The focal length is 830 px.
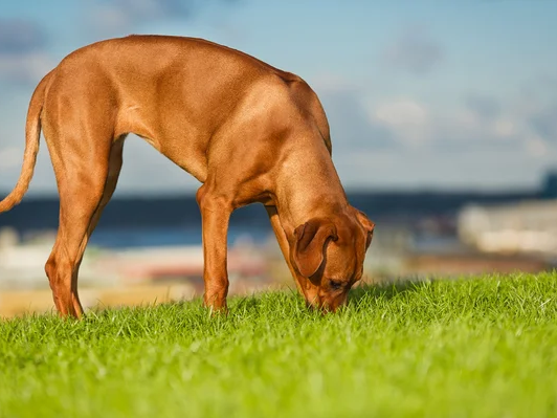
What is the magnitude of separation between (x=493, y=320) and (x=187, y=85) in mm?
2920

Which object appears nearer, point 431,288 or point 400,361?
point 400,361

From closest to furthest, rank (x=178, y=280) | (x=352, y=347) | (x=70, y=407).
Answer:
(x=70, y=407), (x=352, y=347), (x=178, y=280)

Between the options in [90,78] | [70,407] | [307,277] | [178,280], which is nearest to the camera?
[70,407]

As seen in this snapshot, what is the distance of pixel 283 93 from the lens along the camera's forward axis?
6290 mm

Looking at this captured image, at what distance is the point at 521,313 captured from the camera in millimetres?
5962

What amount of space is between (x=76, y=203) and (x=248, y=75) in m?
1.68

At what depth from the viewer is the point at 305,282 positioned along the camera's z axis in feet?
19.5

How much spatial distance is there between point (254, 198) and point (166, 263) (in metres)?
60.0

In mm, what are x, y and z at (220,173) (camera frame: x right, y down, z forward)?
(-435, -267, 6209)

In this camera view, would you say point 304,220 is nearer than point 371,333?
No

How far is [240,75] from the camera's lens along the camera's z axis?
651cm

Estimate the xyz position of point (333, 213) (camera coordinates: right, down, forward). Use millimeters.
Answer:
(386, 29, 5842)

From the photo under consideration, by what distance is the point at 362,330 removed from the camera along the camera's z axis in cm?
490

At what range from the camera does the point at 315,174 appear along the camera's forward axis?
6.01 m

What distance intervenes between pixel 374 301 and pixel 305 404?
3355 mm

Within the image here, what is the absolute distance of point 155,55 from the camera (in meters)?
6.64

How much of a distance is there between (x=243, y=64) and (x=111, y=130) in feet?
3.84

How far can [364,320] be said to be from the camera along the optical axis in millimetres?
5454

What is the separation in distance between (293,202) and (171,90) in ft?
4.67

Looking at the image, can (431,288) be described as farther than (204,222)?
Yes

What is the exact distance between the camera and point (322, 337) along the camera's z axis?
457 centimetres

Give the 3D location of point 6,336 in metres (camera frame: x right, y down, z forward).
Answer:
(-1.85, 0.87, 5.61)
